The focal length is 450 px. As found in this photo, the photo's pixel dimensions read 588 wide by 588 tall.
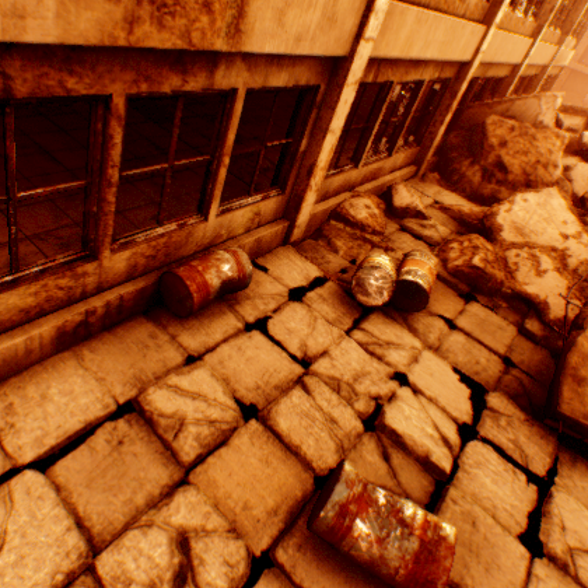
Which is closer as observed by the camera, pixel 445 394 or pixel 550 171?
pixel 445 394

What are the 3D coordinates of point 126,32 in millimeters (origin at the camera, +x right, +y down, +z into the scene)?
(-1119, -1749, 2770)

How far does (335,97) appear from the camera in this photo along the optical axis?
5338 millimetres

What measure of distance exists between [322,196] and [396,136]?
2.43 meters

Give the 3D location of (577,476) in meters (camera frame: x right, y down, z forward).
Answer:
(3.00, 1.89, 5.10)

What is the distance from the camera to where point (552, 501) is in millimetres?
4650

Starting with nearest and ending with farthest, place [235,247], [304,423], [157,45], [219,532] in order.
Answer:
[157,45], [219,532], [304,423], [235,247]

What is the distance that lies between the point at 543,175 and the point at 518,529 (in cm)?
789

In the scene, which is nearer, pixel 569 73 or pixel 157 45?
pixel 157 45

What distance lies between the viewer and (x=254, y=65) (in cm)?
407

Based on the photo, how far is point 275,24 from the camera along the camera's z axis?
149 inches

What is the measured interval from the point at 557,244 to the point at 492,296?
5.70 feet

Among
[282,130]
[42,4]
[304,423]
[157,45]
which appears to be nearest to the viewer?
[42,4]

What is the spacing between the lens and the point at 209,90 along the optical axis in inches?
151

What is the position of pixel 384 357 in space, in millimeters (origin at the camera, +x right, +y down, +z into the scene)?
(1070, 718, 5501)

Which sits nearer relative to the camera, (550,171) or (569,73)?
(550,171)

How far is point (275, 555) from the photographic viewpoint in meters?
3.54

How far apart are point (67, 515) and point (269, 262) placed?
3753 mm

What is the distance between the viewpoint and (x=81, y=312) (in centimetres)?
418

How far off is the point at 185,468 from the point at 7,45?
10.7 feet

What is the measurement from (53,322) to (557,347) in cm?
667

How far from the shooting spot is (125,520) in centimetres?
343

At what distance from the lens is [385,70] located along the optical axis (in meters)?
6.28
